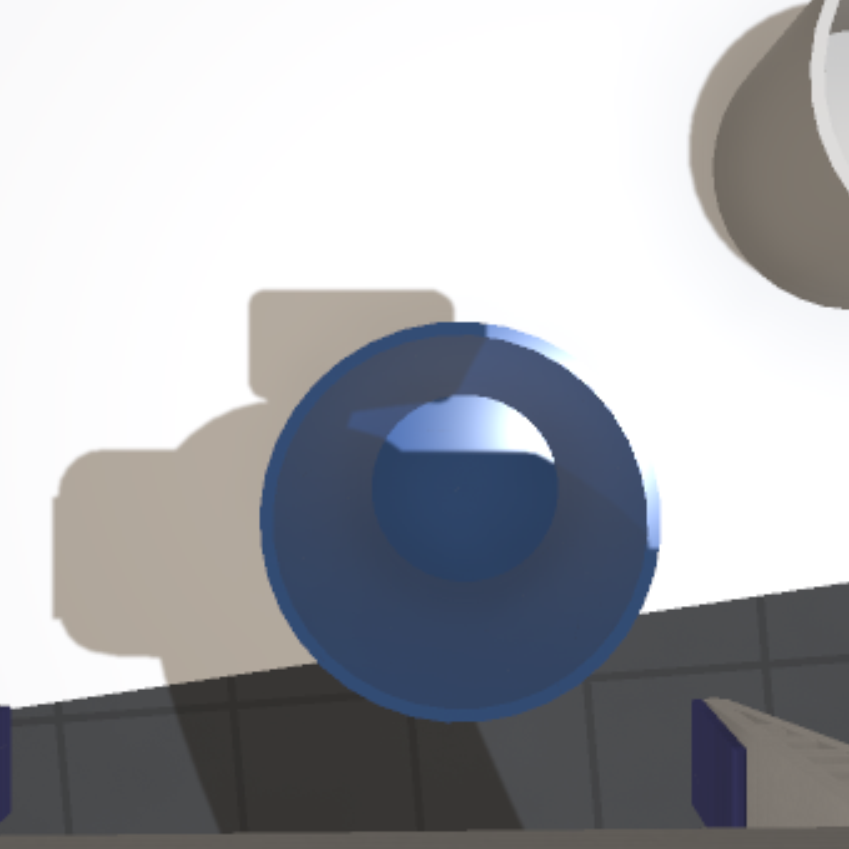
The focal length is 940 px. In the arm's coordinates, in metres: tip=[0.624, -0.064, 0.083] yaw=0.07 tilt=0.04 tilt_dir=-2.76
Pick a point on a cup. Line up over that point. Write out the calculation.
Cup: at (460, 523)
Where the gripper would land: (409, 594)
Error right in the picture ≈ 0.014 m
Error up in the picture ≈ 0.018 m
Picture right, in the arm's axes = (cos(yaw), sin(yaw)) = (cos(0.07), sin(0.07)) = (0.998, 0.070)
Picture up, in the arm's axes = (-sin(yaw), cos(yaw)) = (-0.070, 0.998)
Move = error right × picture right + error up × picture up = 0.014 × (0.998, 0.070) + 0.018 × (-0.070, 0.998) = (0.013, 0.019) m
New position = tip + move = (0.624, -0.064) + (0.013, 0.019) = (0.637, -0.045) m
Distance to move = √(0.013² + 0.019²) = 0.023 m
Lined up already (within 0.02 m)? 0.023 ≥ 0.02, so no
